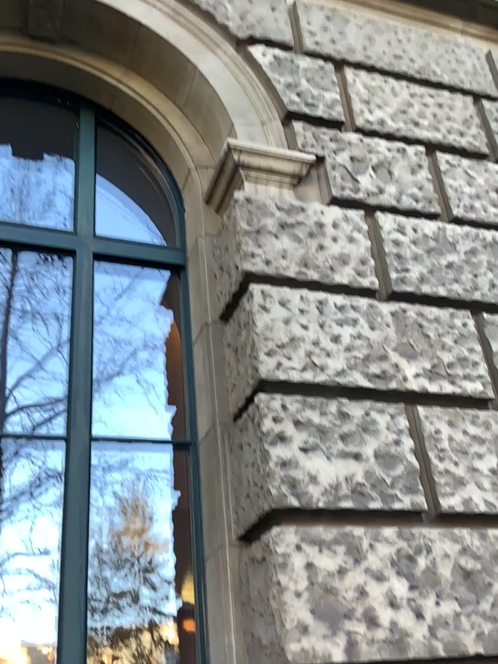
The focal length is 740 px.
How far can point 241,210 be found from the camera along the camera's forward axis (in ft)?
11.0

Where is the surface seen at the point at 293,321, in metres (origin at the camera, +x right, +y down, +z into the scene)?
(0.18, -0.04, 3.00)

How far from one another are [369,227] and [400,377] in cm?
81

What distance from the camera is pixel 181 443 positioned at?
3298 mm

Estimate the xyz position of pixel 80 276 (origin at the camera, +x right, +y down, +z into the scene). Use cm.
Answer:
(-80, -26, 353)

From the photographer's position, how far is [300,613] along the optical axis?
7.84ft

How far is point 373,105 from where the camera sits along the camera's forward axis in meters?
4.00

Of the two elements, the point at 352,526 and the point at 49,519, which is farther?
the point at 49,519

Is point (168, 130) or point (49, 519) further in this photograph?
point (168, 130)

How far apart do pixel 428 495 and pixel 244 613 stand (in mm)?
821

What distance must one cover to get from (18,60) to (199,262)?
147cm

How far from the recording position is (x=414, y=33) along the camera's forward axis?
4548mm

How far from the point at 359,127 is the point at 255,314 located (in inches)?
56.6

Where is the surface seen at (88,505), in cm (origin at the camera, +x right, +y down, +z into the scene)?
(-65, 70, 299)

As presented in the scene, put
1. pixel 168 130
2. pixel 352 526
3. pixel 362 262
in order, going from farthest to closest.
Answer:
pixel 168 130
pixel 362 262
pixel 352 526

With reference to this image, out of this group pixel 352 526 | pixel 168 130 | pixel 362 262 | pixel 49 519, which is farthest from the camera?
pixel 168 130

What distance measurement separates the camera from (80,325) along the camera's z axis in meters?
3.36

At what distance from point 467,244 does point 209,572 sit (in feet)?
6.53

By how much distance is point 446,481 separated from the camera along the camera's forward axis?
2860 mm

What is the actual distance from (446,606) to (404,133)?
8.07 feet

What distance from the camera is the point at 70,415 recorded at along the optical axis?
3131 millimetres

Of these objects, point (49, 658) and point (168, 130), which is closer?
point (49, 658)

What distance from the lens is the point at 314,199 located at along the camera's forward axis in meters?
3.49
